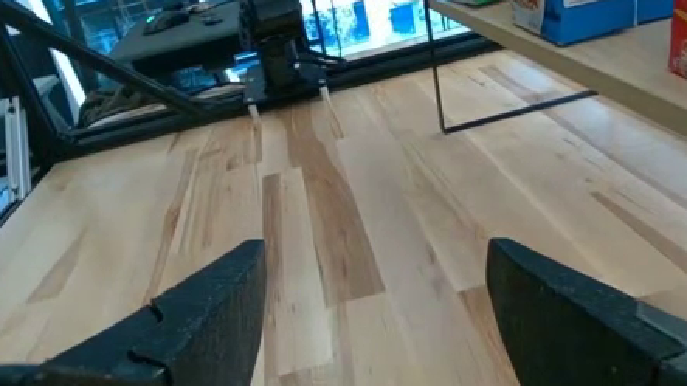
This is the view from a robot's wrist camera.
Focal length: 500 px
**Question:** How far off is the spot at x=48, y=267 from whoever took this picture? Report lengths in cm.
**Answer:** Close to 48.1 cm.

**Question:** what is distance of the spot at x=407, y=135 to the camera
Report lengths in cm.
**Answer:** It's 56.9 cm away.

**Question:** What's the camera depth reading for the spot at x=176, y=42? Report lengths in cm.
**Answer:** It's 105.9 cm away.

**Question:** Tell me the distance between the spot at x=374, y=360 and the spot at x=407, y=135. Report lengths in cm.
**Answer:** They're about 31.5 cm apart.

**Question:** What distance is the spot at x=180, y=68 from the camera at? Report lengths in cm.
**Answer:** Maybe 106.6 cm.

